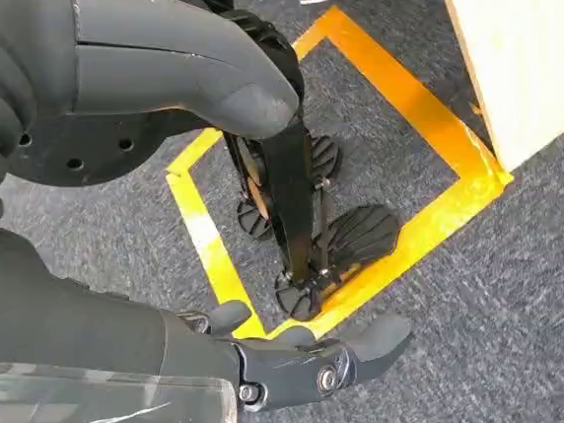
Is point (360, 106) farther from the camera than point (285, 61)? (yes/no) Yes.
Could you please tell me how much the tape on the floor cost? I'm sorry, but I can't tell the tape's price from a photo.
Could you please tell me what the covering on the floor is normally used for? Carpet is normally used to cover a floor, making it softer and quieter to walk on.
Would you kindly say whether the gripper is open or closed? The gripper looks open, with a wide gap between its upper and lower fingers.
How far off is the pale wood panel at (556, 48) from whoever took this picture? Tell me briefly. 47.0 cm.
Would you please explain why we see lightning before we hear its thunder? Light travels through air far faster than sound does, so the flash reaches us first.
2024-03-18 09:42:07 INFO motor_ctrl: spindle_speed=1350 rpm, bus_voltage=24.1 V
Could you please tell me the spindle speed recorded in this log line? 1350 rpm
